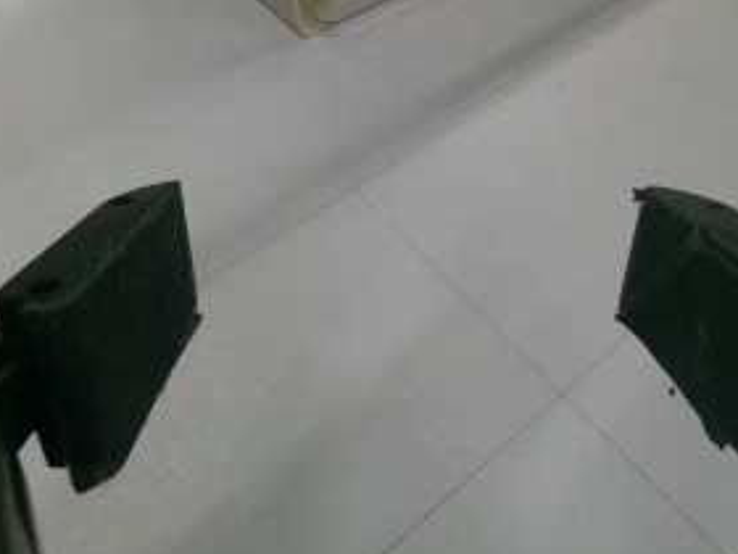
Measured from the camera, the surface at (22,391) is 7.2 cm away.
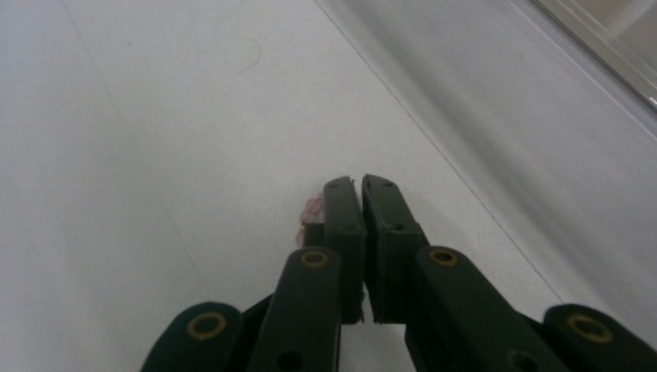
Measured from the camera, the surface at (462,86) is 12.8 cm away.
